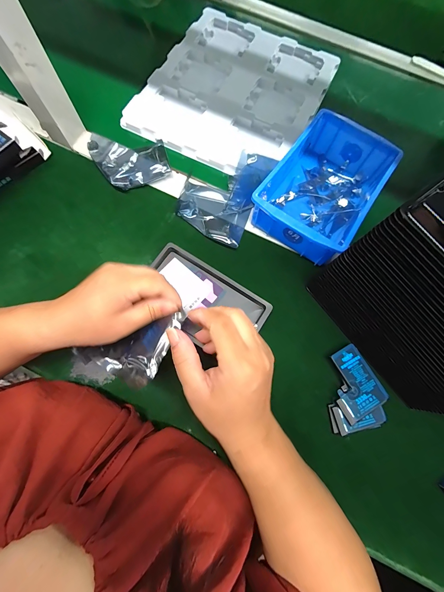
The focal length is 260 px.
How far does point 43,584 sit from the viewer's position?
155 millimetres

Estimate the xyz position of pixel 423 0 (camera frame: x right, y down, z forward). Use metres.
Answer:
(0.452, -0.662, 0.571)

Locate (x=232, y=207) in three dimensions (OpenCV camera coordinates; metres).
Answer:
(0.016, -0.132, 0.382)

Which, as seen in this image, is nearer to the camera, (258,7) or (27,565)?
(27,565)

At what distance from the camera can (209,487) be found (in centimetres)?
22.9

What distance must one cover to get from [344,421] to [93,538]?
10.54 inches

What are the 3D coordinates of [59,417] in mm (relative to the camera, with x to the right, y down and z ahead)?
(-139, 104, 219)

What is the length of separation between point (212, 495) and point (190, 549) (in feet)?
0.134

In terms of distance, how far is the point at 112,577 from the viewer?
16.3 cm

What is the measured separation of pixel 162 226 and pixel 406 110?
19.45 inches

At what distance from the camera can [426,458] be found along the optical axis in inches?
11.73

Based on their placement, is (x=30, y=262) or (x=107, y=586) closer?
(x=107, y=586)

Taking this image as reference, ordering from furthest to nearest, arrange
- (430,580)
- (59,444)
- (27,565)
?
(430,580), (59,444), (27,565)

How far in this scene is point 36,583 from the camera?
154 mm

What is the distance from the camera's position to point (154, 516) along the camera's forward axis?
19.4 cm

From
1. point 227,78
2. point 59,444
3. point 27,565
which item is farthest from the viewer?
point 227,78

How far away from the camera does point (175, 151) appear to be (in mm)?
425

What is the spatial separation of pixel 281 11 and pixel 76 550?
849 mm

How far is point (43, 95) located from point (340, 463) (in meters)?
0.592

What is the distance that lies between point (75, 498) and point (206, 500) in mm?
104

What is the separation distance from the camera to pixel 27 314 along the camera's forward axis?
0.233 metres

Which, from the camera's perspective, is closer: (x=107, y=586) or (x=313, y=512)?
(x=107, y=586)

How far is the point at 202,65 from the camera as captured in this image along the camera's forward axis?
46.3 cm
